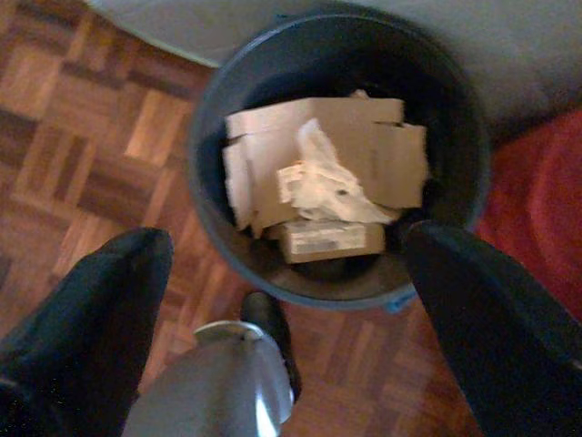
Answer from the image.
the spot at (385, 85) depth from viewpoint: 47.6 cm
the dark bin @ (339, 173) distance to camera: 48.5 cm
the dark bin @ (339, 173) → the spot at (211, 107) length: 18.3 cm
the spot at (394, 96) vs the spot at (105, 26) closest: the spot at (394, 96)
distance camera to the spot at (211, 107): 40.4 cm
